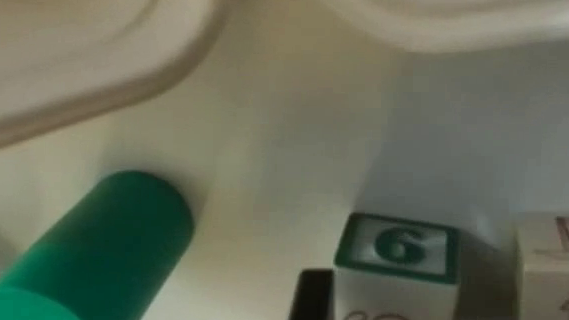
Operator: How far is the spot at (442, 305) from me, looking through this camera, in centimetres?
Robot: 16.3cm
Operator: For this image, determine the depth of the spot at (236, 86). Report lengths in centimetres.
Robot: 18.6cm
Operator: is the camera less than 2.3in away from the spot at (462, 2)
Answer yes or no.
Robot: no
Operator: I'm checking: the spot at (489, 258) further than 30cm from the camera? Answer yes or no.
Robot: no
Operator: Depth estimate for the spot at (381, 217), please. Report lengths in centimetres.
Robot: 18.7cm
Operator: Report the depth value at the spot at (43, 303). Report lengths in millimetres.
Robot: 154mm
